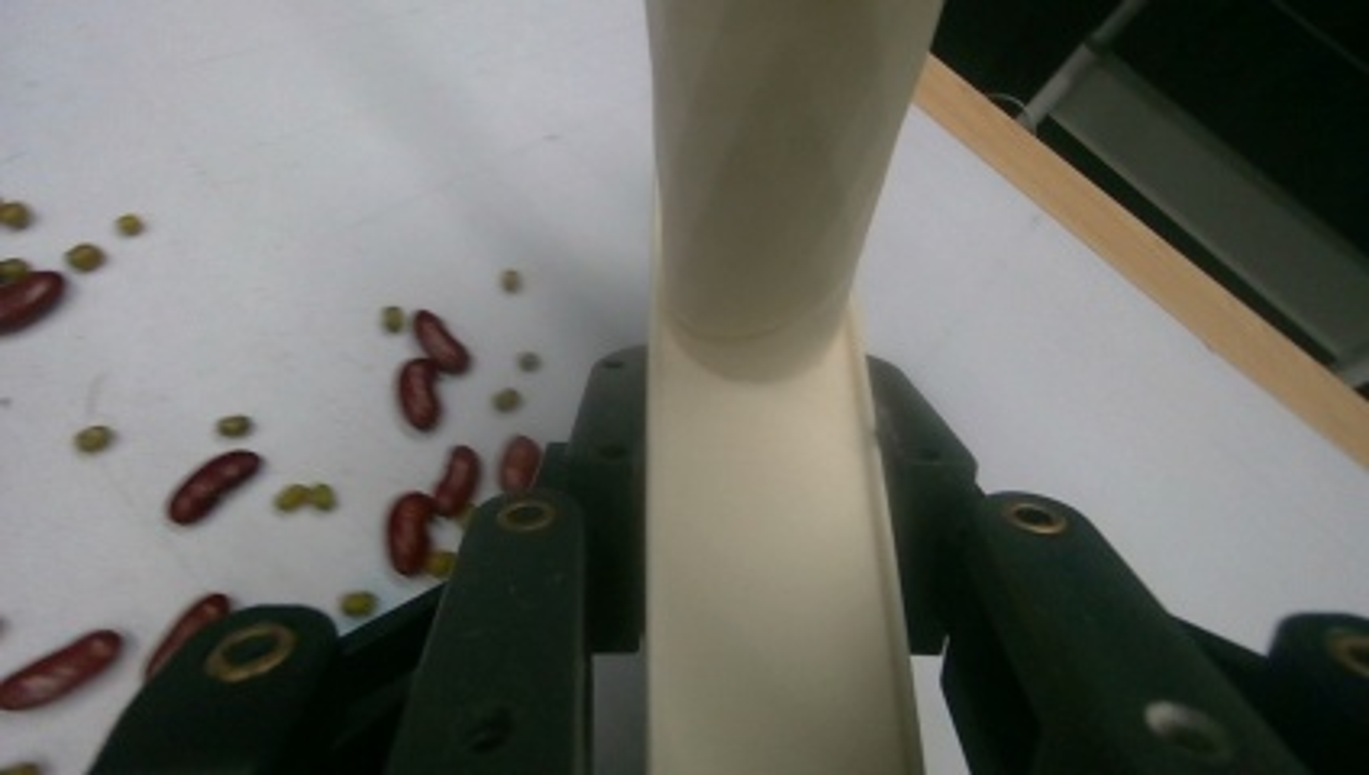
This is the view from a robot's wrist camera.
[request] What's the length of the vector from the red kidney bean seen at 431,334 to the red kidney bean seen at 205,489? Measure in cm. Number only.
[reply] 5.1
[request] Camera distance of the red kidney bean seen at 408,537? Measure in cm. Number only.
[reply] 12.6
